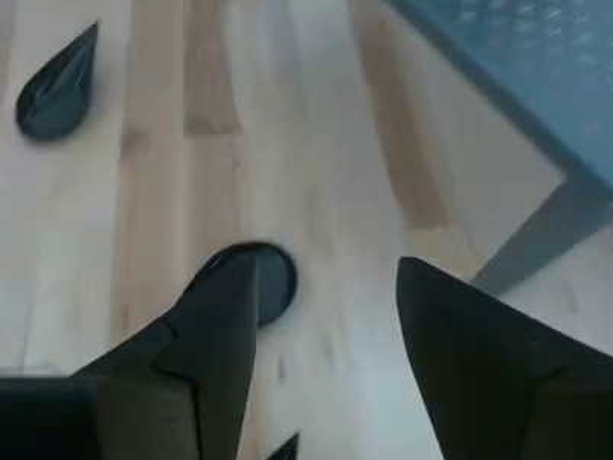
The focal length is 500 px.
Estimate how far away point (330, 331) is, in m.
0.27
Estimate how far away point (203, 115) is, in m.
0.35
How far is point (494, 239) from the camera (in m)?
0.30
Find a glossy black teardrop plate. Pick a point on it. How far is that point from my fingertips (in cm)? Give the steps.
Where the fingertips would meet: pixel (329, 276), depth ≈ 10.9 cm
Glossy black teardrop plate: pixel (55, 96), depth ≈ 34.1 cm
Forward = object depth - fingertip depth = 34.1 - 10.9 = 23.2 cm
Right of the fingertips ≈ -16.7 cm
Down from the fingertips ≈ -8.5 cm
Total distance = sqrt(forward^2 + right^2 + down^2) = sqrt(23.2^2 + (-16.7)^2 + (-8.5)^2) = 29.8 cm
